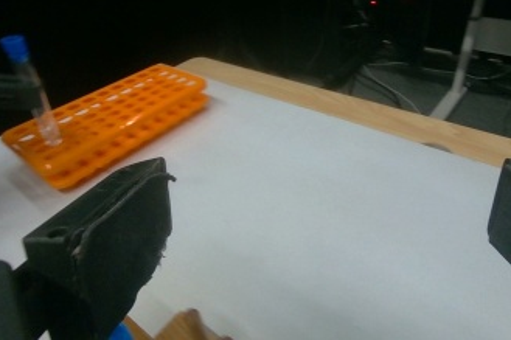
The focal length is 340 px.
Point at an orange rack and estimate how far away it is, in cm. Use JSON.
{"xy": [114, 126], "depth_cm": 41.8}
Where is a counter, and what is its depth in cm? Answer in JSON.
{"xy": [316, 201], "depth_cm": 36.5}
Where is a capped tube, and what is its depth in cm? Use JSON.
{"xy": [36, 95], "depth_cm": 32.3}
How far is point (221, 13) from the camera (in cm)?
160.7
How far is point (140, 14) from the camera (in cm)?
121.6
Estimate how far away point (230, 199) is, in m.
0.374
